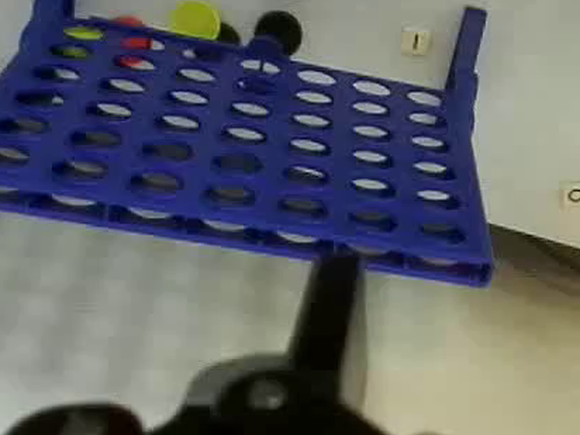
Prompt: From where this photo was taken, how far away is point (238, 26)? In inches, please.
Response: 27.7 in.

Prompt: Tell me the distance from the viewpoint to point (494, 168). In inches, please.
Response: 29.4 in.

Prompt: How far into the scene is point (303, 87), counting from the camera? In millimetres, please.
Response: 617 mm.

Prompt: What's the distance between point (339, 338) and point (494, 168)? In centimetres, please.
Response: 63.2 cm.

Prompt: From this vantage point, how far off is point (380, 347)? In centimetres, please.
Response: 69.0 cm.

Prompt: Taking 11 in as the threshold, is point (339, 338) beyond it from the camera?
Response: No.

